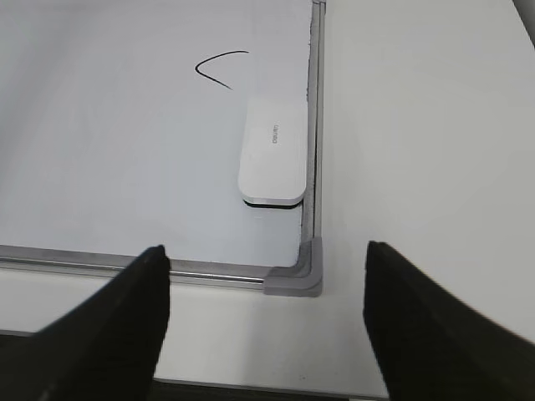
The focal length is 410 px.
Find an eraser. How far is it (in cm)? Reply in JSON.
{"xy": [273, 150], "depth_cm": 38.7}
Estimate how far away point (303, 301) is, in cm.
33.8
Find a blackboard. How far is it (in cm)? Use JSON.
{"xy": [311, 125], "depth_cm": 43.7}
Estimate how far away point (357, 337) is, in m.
0.320
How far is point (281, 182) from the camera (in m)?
0.366
